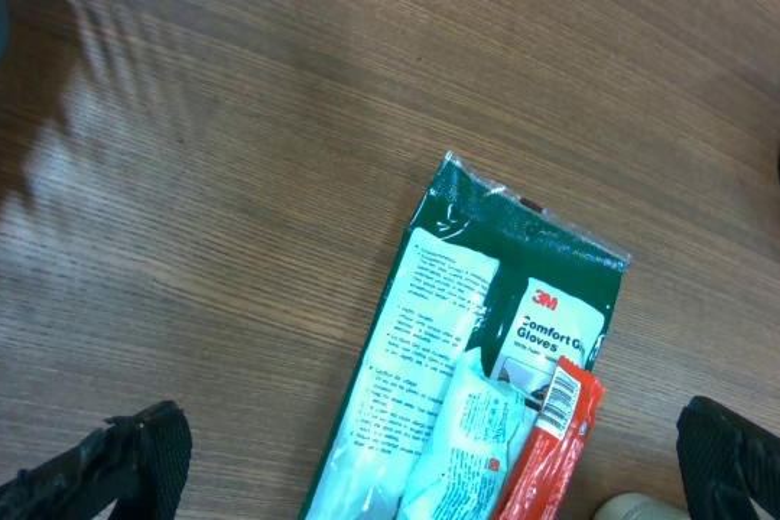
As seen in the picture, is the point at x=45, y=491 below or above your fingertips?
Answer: Below
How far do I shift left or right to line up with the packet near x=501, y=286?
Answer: Right by 3.8 cm
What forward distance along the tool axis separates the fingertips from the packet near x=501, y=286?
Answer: Approx. 15.8 cm
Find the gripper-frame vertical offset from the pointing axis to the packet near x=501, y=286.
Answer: Down by 5.5 cm
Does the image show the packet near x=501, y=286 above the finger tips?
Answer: Yes
